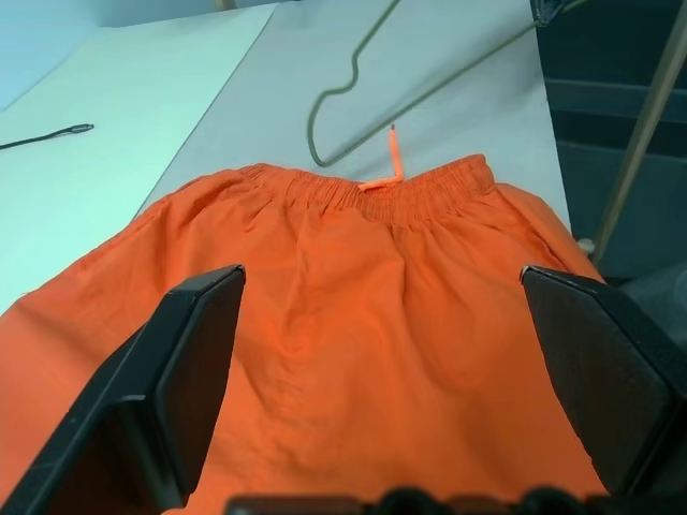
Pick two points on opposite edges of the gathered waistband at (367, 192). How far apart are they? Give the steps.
Physical span ≈ 15.4 cm
Opposite edges: (284, 197), (493, 185)
Apparent span = √((493 - 284)² + (197 - 185)²) = 209 px
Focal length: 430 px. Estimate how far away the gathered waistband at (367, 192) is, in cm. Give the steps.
Depth = focal length × physical span / apparent span = 430 × 15.4 / 209 = 31.7 cm
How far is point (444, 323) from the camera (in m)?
0.251
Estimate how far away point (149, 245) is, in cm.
32.8
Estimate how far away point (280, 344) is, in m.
0.262
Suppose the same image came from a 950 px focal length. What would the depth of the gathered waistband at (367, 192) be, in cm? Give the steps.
Depth = focal length × physical span / apparent span = 950 × 15.4 / 209 = 70.0 cm
